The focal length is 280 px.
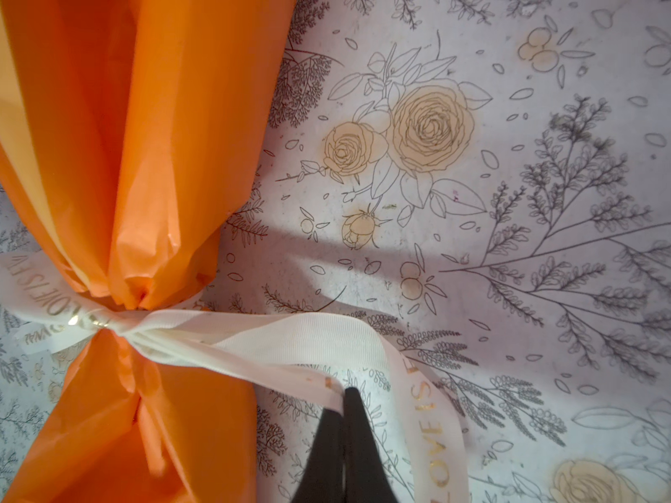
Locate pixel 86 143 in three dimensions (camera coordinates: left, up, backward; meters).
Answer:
(0.085, 0.035, -0.099)

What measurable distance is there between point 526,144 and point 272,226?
5.16 inches

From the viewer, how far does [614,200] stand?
4.25 inches

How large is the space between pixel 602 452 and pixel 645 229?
0.085 metres

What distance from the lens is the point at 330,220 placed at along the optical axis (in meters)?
0.152

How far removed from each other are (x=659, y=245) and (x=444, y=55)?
11.4 cm

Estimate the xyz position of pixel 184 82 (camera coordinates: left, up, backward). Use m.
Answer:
(0.047, 0.049, -0.089)

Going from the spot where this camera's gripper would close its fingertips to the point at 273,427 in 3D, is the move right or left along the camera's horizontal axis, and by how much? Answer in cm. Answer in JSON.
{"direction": "left", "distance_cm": 3.8}

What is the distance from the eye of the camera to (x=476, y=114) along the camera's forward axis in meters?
0.125

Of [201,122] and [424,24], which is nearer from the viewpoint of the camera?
[201,122]

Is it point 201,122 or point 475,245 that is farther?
point 475,245

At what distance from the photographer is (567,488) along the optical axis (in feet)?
0.385

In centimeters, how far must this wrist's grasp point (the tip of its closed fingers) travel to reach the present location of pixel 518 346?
8.3

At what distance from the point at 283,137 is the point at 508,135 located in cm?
11.4

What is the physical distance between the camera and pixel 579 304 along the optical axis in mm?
113

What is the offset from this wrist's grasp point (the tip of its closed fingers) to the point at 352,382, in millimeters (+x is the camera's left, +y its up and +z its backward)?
(-7, -16, -55)

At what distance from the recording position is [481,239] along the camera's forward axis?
0.126m

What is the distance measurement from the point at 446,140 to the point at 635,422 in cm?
13.1

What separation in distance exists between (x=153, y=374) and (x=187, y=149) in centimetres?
8.9

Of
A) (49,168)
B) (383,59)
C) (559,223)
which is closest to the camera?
(49,168)

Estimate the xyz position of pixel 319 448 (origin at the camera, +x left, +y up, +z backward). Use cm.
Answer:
(0.4, -4.4, -6.9)

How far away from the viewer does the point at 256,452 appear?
6.86 inches

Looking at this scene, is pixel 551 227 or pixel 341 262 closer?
pixel 551 227

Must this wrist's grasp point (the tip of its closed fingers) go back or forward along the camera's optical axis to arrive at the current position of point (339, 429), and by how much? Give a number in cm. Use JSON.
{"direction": "back", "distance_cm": 2.1}

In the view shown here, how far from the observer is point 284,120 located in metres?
0.160

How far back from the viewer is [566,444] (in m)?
0.117

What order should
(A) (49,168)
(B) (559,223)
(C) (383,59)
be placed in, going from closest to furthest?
1. (A) (49,168)
2. (B) (559,223)
3. (C) (383,59)
